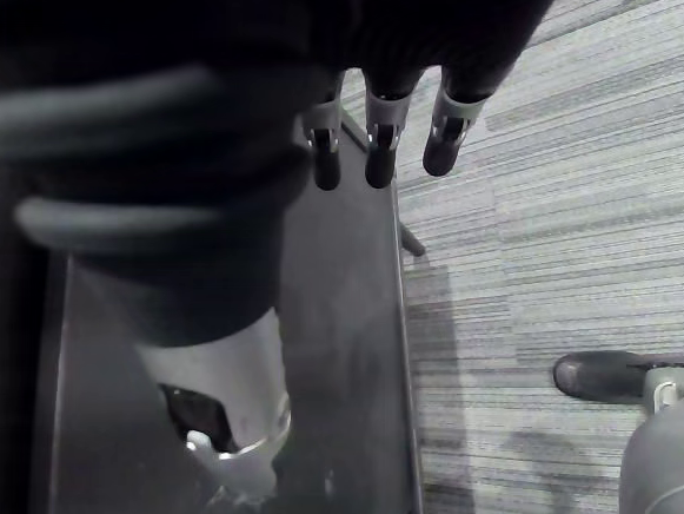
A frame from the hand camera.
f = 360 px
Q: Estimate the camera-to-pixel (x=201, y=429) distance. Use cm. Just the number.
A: 7.3
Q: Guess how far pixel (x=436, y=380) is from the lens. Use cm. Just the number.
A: 60.4
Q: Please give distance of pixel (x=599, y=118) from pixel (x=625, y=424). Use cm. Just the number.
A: 46.2
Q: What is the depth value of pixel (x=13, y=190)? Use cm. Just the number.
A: 11.3
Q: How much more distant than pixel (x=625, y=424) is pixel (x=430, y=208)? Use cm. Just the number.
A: 22.3
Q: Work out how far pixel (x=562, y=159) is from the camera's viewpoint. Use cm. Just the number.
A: 59.6
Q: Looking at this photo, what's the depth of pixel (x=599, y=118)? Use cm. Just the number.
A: 58.5
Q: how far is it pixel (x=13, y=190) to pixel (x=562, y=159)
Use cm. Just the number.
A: 68.5
